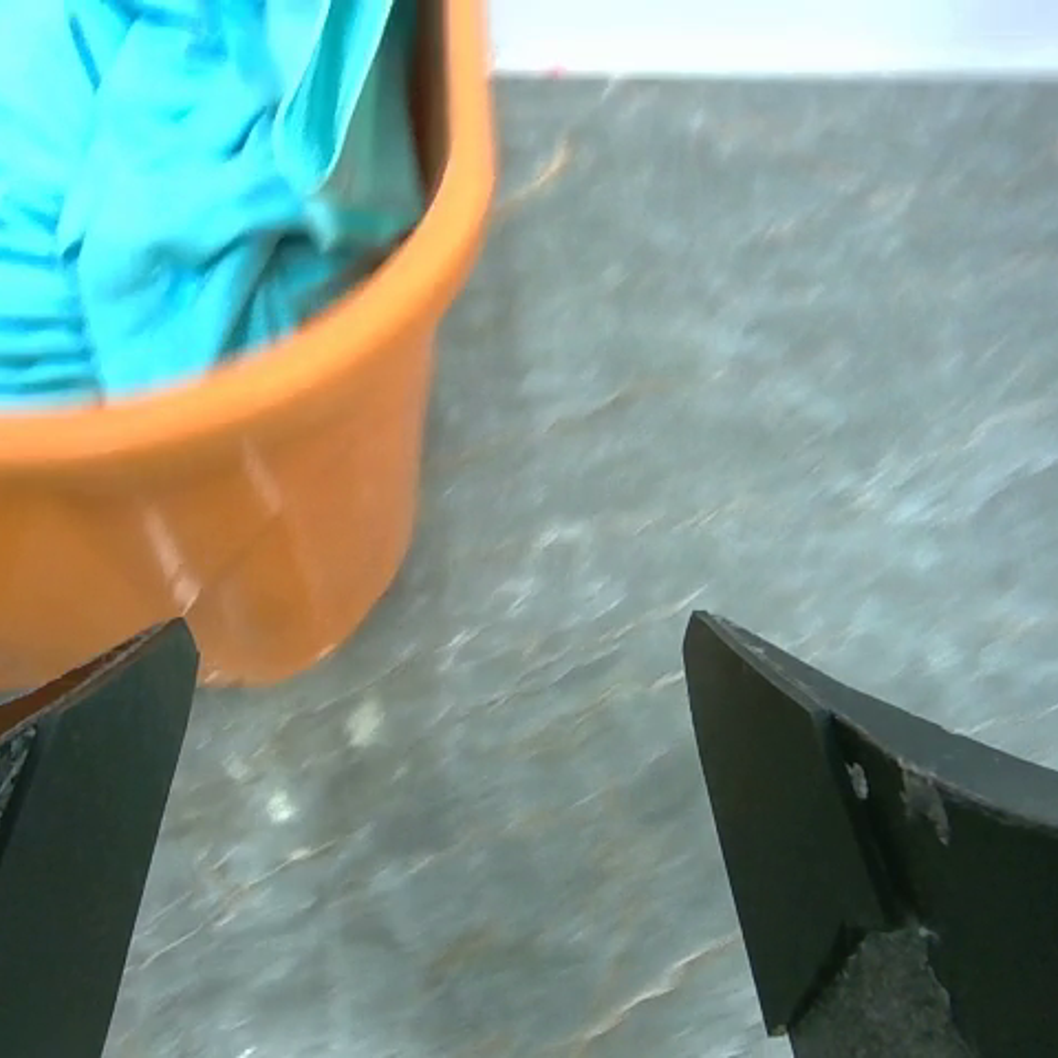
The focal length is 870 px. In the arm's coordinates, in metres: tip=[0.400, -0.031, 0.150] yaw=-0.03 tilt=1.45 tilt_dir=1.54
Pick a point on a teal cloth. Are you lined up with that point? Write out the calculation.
Teal cloth: pixel (69, 199)
Going straight down, the gripper lands at: (429, 831)
Gap right in the picture ≈ -0.118 m
Gap up in the picture ≈ 0.176 m
Picture right, in the arm's axes = (cos(yaw), sin(yaw)) = (cos(-0.03), sin(-0.03)) = (1.000, -0.030)
Picture up, in the arm's axes = (-sin(yaw), cos(yaw)) = (0.030, 1.000)
Move = gap right × picture right + gap up × picture up = -0.118 × (1.000, -0.030) + 0.176 × (0.030, 1.000) = (-0.113, 0.180) m
New position = tip + move = (0.400, -0.031) + (-0.113, 0.180) = (0.287, 0.149) m
Distance to move = √((-0.113)² + 0.180²) = 0.213 m
Lined up (within 0.02 m)? 0.213 ≥ 0.02, so no
